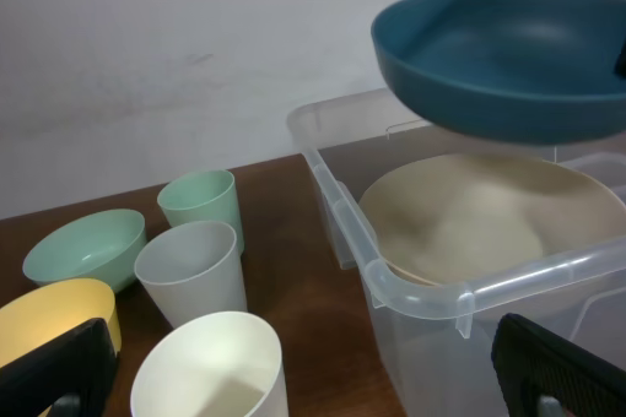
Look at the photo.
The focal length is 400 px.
[INFO] TCP approach distance the yellow bowl located at (x=63, y=304): 19.3 cm
[INFO] the white cup located at (x=188, y=264) distance along gripper axis: 20.3 cm
[INFO] the white cup located at (x=188, y=264) left/right of gripper: left
[INFO] the yellow bowl located at (x=63, y=304) horizontal side vs hand: left
